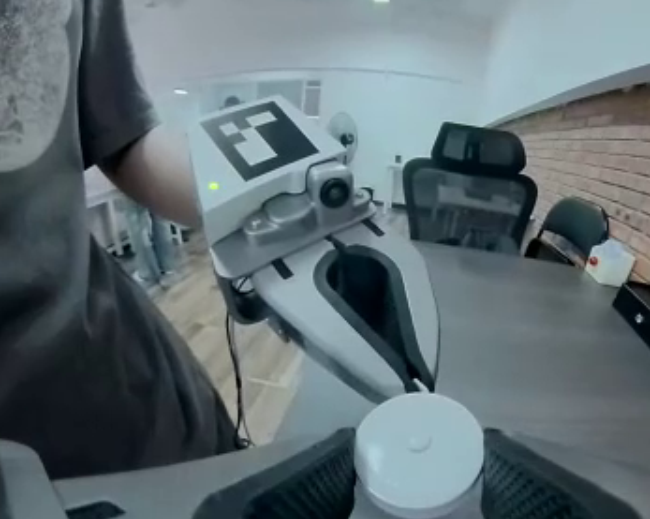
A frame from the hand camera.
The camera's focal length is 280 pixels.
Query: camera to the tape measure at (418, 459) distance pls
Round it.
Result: 8 centimeters
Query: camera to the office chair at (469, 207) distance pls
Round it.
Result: 94 centimeters
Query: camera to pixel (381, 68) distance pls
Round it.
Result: 355 centimeters
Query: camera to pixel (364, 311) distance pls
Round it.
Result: 19 centimeters
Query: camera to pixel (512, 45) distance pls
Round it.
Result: 182 centimeters
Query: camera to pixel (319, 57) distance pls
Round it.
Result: 379 centimeters
